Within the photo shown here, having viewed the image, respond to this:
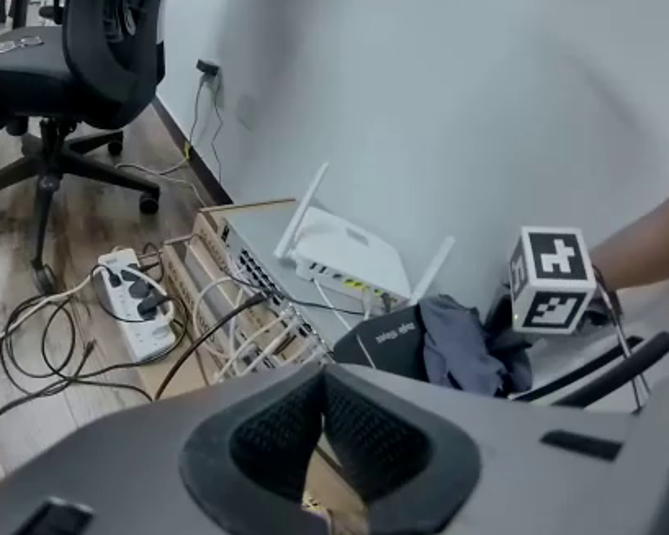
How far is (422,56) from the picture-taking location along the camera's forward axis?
1.038 feet

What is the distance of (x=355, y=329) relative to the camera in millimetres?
228

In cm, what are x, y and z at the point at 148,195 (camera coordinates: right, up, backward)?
(-57.4, 21.2, -62.3)

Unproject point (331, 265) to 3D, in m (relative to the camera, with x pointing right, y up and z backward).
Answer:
(-0.004, 0.002, -0.293)

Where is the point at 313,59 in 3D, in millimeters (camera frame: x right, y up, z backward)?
(-42, 452, -429)

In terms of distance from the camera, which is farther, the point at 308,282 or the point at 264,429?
the point at 308,282

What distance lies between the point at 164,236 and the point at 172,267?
0.339 metres

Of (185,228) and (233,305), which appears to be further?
(185,228)

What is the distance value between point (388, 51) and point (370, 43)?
45mm

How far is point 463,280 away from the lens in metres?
0.415

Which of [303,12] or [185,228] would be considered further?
[185,228]

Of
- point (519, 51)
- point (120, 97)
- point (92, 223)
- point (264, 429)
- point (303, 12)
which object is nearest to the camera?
point (264, 429)

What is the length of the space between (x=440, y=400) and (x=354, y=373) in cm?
3.6

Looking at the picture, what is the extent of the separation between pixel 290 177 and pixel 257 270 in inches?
14.26

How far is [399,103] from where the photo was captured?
37.2 centimetres

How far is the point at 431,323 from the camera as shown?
0.285 metres

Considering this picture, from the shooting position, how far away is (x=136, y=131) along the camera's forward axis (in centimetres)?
85.0

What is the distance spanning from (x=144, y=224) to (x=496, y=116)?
0.902 metres

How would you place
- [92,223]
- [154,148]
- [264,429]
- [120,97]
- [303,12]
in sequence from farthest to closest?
1. [154,148]
2. [92,223]
3. [303,12]
4. [120,97]
5. [264,429]

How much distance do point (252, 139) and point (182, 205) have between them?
358mm

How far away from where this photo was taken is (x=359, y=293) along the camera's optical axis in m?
0.323

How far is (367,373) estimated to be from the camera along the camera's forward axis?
101 mm

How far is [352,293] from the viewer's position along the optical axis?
32.3 centimetres
